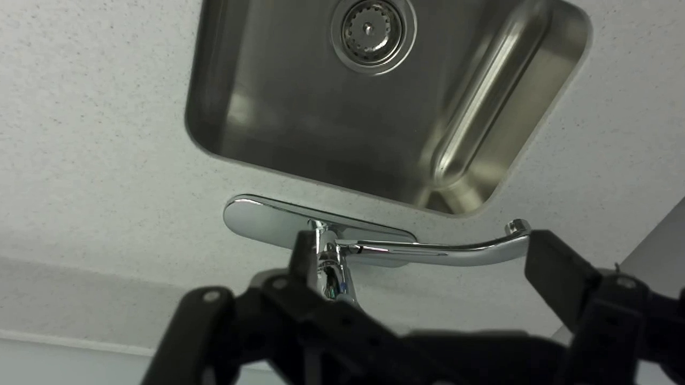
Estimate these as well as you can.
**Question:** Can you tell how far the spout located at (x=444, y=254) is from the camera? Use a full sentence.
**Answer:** The spout located at (x=444, y=254) appears at a camera distance of 37.7 centimeters.

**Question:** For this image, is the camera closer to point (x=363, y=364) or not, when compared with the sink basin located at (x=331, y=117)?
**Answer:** Yes.

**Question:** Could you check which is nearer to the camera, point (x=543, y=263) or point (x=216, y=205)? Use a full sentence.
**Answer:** In the depth comparison of point (x=543, y=263) and point (x=216, y=205), the closer one is point (x=543, y=263).

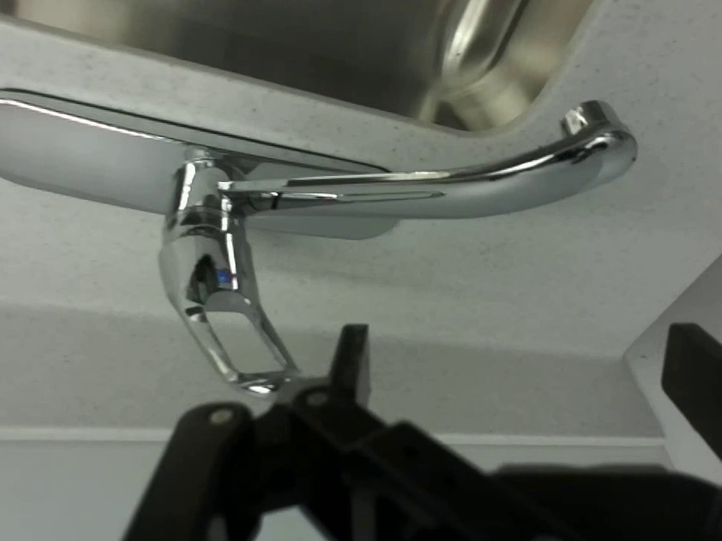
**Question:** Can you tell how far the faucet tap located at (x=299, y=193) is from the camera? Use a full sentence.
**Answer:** The faucet tap located at (x=299, y=193) appears at a camera distance of 29.2 centimeters.

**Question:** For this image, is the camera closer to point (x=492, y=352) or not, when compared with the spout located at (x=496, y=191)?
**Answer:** No.

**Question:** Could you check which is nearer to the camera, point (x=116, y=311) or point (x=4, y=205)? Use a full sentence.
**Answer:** In the depth comparison of point (x=116, y=311) and point (x=4, y=205), the closer one is point (x=4, y=205).

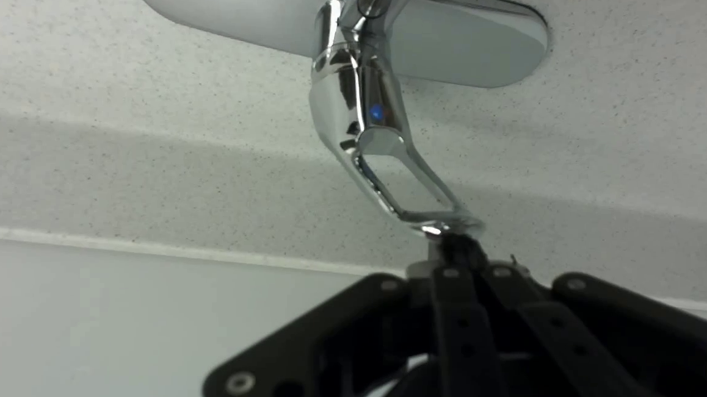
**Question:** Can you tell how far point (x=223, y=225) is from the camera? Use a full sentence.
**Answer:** Point (x=223, y=225) appears at a camera distance of 33.0 centimeters.

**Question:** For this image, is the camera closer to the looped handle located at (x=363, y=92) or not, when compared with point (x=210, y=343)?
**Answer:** Yes.

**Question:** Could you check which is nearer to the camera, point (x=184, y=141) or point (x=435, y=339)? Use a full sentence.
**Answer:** In the depth comparison of point (x=184, y=141) and point (x=435, y=339), the closer one is point (x=435, y=339).

